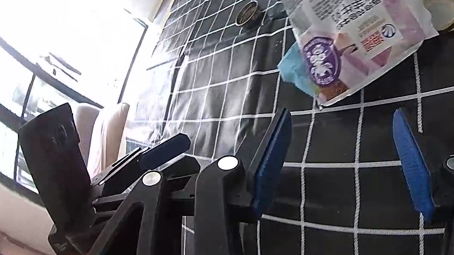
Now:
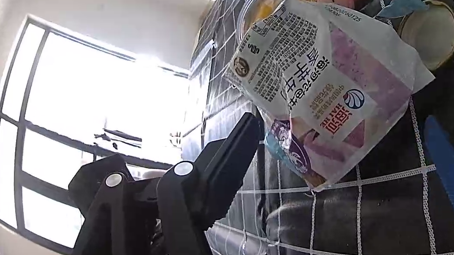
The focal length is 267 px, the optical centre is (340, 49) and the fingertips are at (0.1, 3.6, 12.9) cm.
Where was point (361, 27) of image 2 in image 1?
out of view
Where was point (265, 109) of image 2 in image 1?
[311, 27]
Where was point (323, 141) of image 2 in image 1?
[358, 55]
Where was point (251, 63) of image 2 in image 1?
out of view
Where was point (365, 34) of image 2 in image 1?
out of view
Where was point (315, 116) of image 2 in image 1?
[359, 35]
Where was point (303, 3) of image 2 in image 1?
out of view
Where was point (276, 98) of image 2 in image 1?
[327, 19]
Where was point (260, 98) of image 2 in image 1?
[313, 16]
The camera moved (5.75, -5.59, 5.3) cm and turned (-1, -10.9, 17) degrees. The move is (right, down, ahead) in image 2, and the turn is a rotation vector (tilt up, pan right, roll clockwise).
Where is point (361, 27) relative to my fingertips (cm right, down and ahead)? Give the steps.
Same point in image 1: out of view, so can't triangulate
Depth ≈ 13.1 cm
Right of the camera = (x − centre x) × depth / focal length = (361 − 340) × 13.1 / 267 = 1.0 cm
Down from the camera = (y − centre y) × depth / focal length = (27 − 49) × 13.1 / 267 = -1.1 cm
Offset = (right, down, depth) − fingertips = (1.0, -1.1, 13.1) − (0.1, 3.6, 12.9) = (0.9, -4.7, 0.2) cm
Between the fingers? no
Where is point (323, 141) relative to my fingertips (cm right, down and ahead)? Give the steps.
Same point in image 1: (358, 55)
Lens distortion: small
With the camera's turn undone = (358, 55) rotated by (1, 10.9, -17) degrees = (410, 37)
Disparity in y = 37 − 141 = -104 px
Pixels from centre = 37 − 49 = -12 px
Depth = (focal length × move down − pixels from centre × move ahead) / disparity = (267 × (-5.59) − (-12) × 5.3) / (-104) = (-1492.53 − (-63.6)) / (-104) = -1428.93 / (-104) = 13.7 cm
Right of the camera ≈ -0.9 cm
Down from the camera ≈ 5.0 cm
Offset = (right, down, depth) − fingertips = (-0.9, 5.0, 13.7) − (0.1, 3.6, 12.9) = (-1.0, 1.4, 0.8) cm
Between the fingers? maybe
